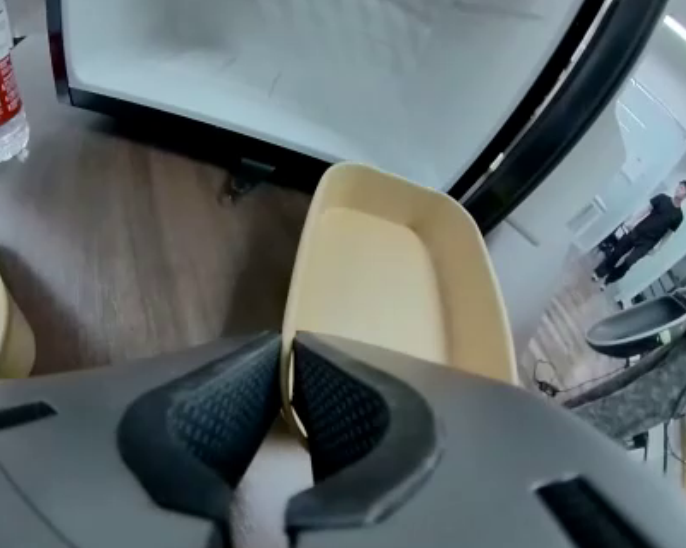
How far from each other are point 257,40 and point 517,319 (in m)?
0.497

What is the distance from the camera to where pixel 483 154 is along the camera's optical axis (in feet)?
0.679

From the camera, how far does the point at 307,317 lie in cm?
14.9

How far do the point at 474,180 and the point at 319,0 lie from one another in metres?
0.295

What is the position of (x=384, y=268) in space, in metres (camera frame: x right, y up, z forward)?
(0.028, 0.004, 0.182)

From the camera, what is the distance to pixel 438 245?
0.201 m

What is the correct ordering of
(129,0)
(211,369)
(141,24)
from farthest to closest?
(141,24) → (129,0) → (211,369)

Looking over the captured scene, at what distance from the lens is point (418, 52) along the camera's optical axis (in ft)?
0.907

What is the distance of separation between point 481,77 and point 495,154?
0.075 metres

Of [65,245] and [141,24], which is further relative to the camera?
[141,24]

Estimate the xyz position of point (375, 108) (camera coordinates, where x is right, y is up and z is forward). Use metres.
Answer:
(0.052, 0.220, 0.306)

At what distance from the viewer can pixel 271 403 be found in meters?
0.114

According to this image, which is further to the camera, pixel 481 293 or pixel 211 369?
pixel 481 293

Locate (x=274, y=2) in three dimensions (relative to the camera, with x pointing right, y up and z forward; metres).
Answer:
(-0.074, 0.341, 0.205)

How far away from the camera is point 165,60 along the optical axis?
0.166 meters

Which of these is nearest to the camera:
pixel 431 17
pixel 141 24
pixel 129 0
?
pixel 129 0

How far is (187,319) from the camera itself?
0.147 m

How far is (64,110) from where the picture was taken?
0.139 metres

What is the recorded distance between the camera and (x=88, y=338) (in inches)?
4.32

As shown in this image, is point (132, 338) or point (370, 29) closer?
point (132, 338)

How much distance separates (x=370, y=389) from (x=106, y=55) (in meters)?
0.325

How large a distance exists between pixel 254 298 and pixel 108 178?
0.161 m

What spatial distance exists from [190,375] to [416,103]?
1.158 feet
